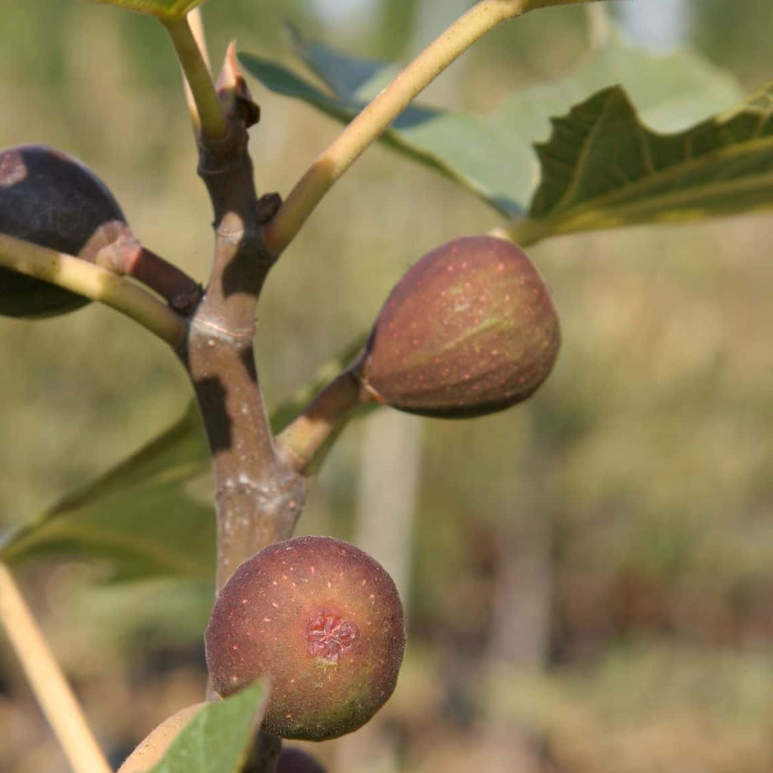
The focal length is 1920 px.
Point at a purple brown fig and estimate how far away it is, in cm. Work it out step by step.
Pixel: (308, 636)
Opposite edges: (248, 561), (370, 716)
Size in pixels = √((370 - 248)² + (716 - 561)²) = 197 px
Physical size ≈ 3.3 cm
Depth = focal length · physical size / size in pixels = 1920 · 3.3 / 197 = 32.2 cm
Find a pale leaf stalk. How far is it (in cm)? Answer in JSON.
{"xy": [386, 112], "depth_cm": 34.9}
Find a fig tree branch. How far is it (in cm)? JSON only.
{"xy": [241, 437], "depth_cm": 35.6}
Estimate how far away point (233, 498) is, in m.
0.358
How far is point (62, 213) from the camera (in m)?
0.372
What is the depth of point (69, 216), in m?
0.372
